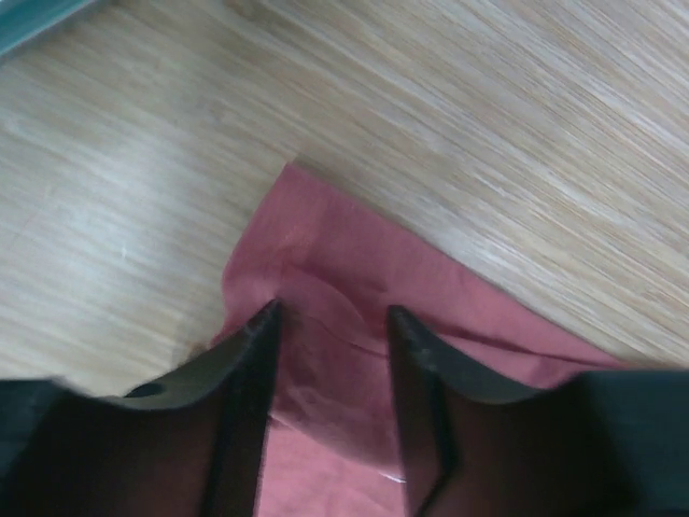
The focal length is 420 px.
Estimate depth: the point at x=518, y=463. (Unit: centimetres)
5.2 cm, roughly.

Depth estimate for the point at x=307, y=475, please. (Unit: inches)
The depth is 7.4 in.

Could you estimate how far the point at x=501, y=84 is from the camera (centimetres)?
Depth: 14.5 cm.

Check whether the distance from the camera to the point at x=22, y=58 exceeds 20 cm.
no

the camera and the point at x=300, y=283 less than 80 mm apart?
no

